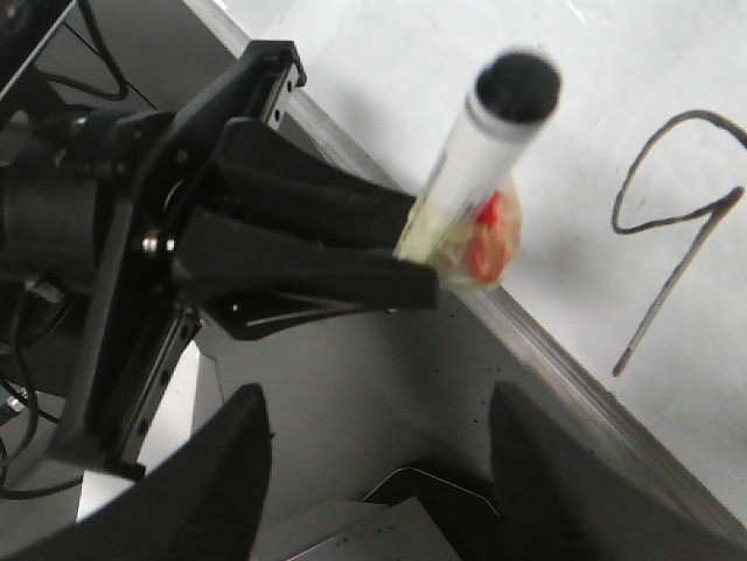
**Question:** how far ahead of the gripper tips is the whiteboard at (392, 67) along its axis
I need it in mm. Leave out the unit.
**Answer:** 199

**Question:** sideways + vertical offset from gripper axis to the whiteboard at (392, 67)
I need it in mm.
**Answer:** right: 9; up: 64

